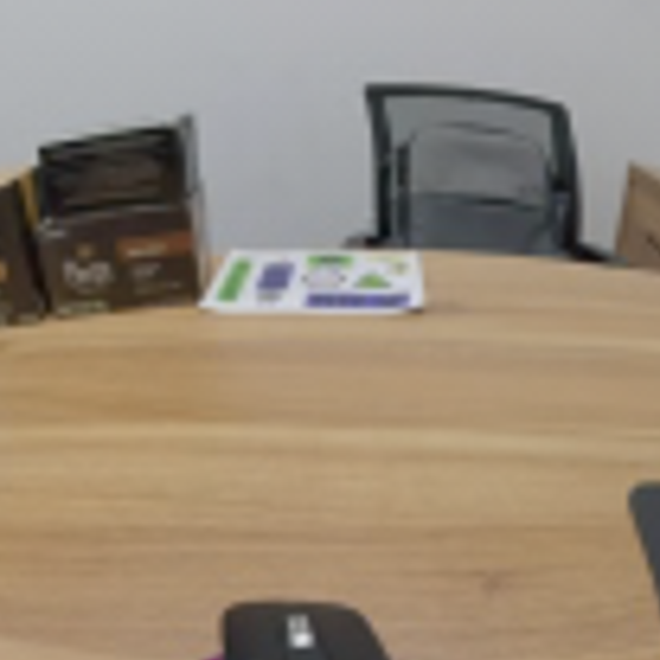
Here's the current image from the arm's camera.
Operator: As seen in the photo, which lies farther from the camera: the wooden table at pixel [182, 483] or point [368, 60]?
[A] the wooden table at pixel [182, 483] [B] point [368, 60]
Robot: [B]
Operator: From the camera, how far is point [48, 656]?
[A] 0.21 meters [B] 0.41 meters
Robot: [A]
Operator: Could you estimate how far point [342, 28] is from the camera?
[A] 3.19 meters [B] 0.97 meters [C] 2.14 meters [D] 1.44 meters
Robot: [D]
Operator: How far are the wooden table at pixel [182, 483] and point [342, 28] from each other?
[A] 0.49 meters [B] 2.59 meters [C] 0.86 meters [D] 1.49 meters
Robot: [D]
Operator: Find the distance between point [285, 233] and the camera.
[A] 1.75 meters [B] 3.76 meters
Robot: [A]
